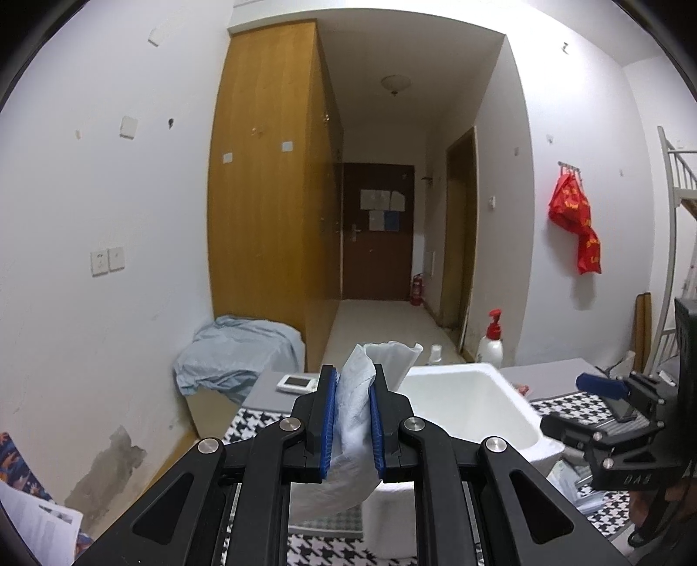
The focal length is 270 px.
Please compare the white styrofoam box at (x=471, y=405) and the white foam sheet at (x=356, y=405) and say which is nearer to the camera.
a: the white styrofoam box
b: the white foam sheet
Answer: b
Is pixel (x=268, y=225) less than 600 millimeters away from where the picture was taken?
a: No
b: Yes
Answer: a
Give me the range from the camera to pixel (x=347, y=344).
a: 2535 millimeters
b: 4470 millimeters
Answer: a
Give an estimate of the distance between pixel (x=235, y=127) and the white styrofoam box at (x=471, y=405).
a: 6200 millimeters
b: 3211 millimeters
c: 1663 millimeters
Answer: c
